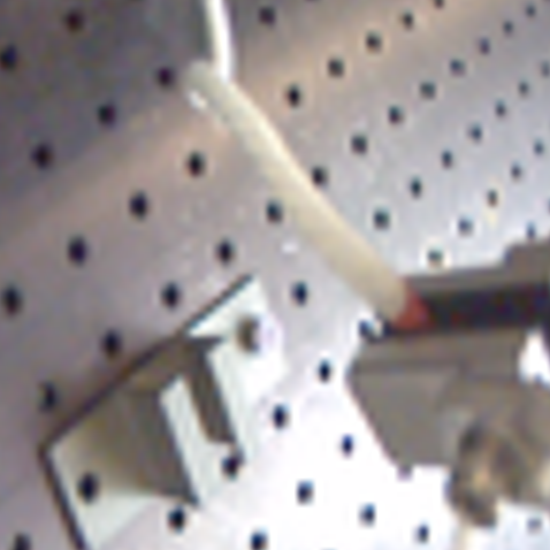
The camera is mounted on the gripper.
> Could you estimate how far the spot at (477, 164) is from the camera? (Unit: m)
~0.370 m
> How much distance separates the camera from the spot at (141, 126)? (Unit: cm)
~25.7 cm
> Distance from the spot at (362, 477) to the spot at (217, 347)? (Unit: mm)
~102 mm
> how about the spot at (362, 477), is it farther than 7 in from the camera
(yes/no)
Yes
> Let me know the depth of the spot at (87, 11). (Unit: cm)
~24.6 cm
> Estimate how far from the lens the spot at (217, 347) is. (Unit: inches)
~9.4 in
